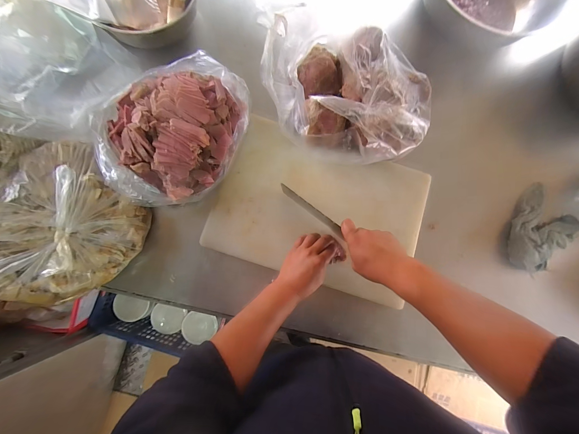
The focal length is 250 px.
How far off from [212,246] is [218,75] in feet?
1.14

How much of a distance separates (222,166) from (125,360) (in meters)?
1.21

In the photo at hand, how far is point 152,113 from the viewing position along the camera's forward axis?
47.0cm

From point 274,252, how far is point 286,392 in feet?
0.86

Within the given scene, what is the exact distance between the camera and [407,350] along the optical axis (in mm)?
529

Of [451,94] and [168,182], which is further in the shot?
[451,94]

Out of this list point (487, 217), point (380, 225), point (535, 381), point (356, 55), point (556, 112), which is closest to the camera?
point (535, 381)

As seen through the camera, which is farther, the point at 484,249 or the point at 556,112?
the point at 484,249

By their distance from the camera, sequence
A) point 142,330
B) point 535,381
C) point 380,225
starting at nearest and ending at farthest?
point 535,381
point 380,225
point 142,330

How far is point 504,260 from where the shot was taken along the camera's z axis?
1.966 feet

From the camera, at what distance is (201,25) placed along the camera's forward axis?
63.1 centimetres

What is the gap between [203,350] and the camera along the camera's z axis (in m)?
0.32

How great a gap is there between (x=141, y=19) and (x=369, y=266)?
703 mm

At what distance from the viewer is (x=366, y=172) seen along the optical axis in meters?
0.58

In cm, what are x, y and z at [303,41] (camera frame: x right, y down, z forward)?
(2.8, -35.1, 50.0)

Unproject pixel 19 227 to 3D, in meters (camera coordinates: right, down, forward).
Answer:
(-0.438, 0.018, 0.407)

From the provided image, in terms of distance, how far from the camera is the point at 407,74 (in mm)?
529

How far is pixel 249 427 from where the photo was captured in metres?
0.25

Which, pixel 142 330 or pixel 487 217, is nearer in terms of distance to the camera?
pixel 487 217

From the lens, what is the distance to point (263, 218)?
0.54 m

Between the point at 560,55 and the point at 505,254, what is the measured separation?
587mm

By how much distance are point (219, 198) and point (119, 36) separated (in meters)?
0.41

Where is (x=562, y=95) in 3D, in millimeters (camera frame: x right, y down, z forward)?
(762, -338, 699)
